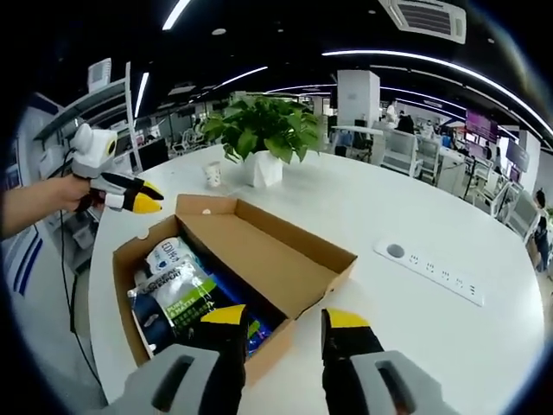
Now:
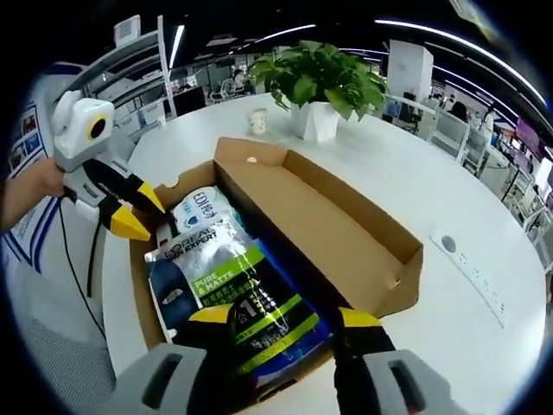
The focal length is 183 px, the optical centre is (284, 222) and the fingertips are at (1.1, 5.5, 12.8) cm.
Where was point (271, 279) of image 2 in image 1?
[222, 300]
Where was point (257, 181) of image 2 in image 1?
[211, 229]
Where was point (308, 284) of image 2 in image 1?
[249, 300]
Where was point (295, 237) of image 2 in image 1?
[239, 268]
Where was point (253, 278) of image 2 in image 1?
[209, 301]
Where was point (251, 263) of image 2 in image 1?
[206, 290]
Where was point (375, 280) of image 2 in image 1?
[309, 291]
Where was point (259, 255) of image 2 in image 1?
[212, 284]
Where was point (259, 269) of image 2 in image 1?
[213, 294]
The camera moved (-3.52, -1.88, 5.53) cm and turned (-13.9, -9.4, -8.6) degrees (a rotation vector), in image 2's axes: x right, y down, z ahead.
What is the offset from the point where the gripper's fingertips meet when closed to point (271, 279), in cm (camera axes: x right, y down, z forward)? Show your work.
In image 1: (222, 300)
Lens distortion: too large to triangulate
Depth by eye ≈ 15.4 cm
Right of the camera ≈ -1.1 cm
Down from the camera ≈ 5.0 cm
From the fingertips = (right, down, depth) - fingertips = (-1.1, 5.0, 15.4) - (1.1, 5.5, 12.8) = (-2.2, -0.5, 2.6) cm
Would closing now pinch that exact spot? no
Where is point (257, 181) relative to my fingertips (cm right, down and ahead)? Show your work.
In image 1: (211, 229)
Lens distortion: too large to triangulate
Depth by eye ≈ 24.4 cm
Right of the camera ≈ -3.6 cm
Down from the camera ≈ -5.7 cm
From the fingertips = (right, down, depth) - fingertips = (-3.6, -5.7, 24.4) - (1.1, 5.5, 12.8) = (-4.7, -11.2, 11.6) cm
Would closing now pinch that exact spot? no
